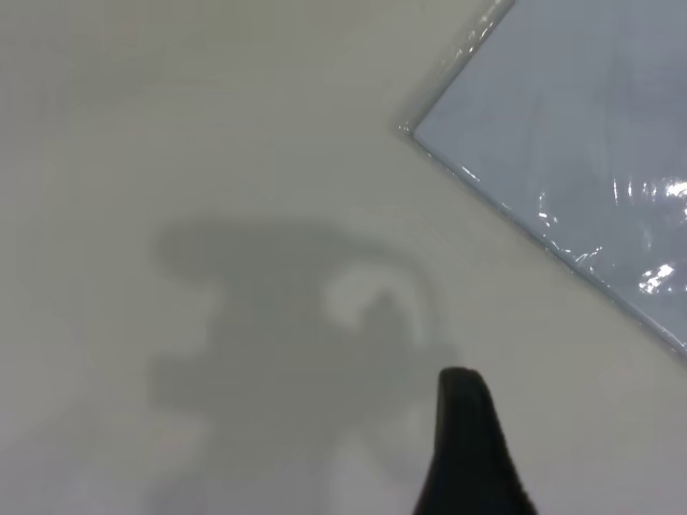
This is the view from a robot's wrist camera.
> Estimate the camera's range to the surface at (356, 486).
13.9 inches.
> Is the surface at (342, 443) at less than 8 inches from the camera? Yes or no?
No.
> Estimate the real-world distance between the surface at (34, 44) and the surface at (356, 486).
11.3 inches.
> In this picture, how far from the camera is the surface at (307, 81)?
14.1 inches.
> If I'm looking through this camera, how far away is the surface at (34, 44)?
13.5 inches.
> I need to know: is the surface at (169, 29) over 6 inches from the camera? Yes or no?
Yes.
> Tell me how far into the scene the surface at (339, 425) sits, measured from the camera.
13.9 inches.
